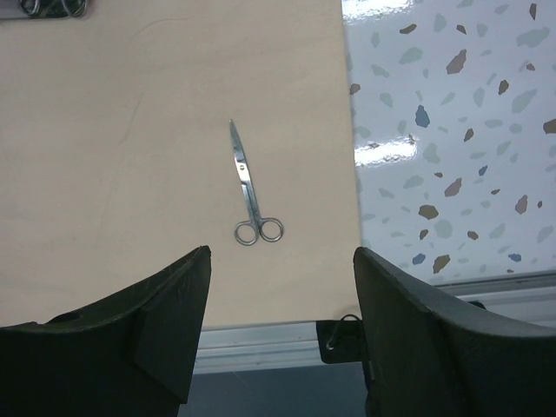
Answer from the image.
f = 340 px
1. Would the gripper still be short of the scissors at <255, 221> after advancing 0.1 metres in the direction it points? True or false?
true
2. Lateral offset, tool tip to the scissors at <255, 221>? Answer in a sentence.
Lining my fingers up with the scissors at <255, 221> takes a sideways move of 3.1 centimetres left.
